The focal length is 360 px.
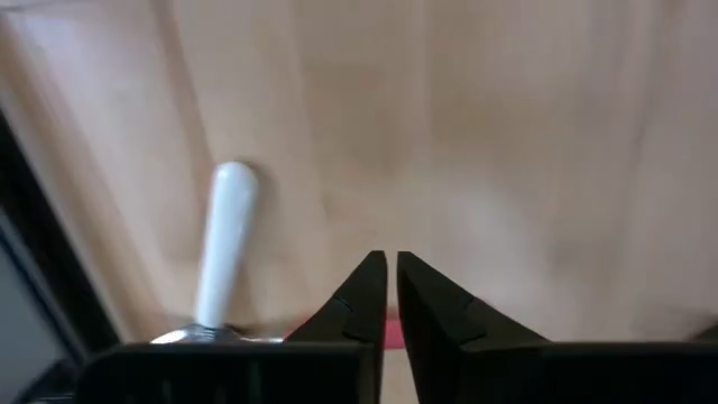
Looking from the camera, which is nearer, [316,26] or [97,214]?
[316,26]

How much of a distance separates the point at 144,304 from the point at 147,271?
0.02 m

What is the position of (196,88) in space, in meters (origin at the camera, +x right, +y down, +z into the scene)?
(-0.060, -0.043, 0.133)

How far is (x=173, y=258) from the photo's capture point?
0.17m

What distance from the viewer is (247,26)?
0.12 m

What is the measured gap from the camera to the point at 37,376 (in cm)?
21.0

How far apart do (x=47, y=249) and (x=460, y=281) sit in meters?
0.20

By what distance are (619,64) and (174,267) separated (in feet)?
0.63

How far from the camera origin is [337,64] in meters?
0.12

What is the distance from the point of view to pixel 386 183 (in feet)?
0.45

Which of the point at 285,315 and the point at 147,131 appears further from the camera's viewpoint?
the point at 285,315

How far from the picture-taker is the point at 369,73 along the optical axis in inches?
4.72

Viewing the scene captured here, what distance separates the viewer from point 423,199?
0.14m

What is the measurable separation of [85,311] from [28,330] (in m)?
0.03

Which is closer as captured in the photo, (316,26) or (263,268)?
(316,26)

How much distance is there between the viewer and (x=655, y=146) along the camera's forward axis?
11.3 centimetres

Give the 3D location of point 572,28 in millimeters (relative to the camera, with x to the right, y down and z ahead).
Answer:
(61, -51, 104)

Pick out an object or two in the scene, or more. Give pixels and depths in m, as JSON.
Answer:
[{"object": "white fork", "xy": [224, 247], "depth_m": 0.156}]
